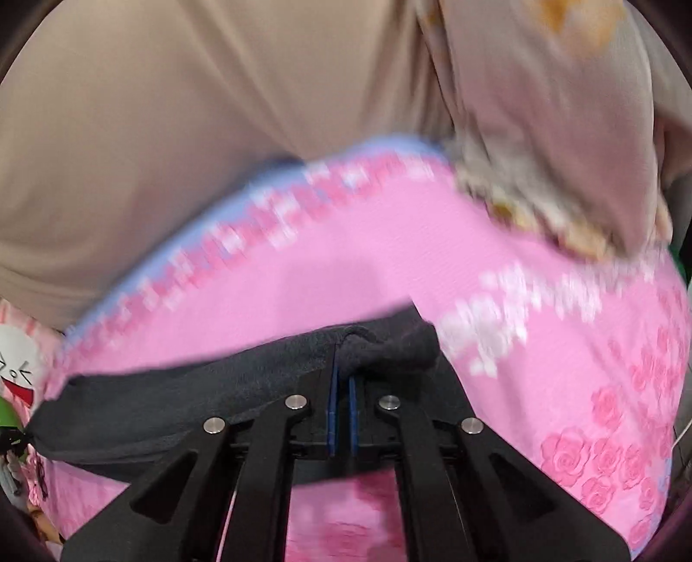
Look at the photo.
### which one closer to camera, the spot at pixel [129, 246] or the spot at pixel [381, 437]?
spot at pixel [381, 437]

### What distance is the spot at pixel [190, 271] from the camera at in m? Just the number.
0.36

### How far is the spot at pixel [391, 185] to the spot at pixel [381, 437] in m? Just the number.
0.30

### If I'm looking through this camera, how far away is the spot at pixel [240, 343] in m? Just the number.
0.25

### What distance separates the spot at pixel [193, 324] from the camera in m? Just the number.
0.29

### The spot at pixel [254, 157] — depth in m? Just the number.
0.40

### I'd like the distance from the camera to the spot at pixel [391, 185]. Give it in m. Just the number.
0.31

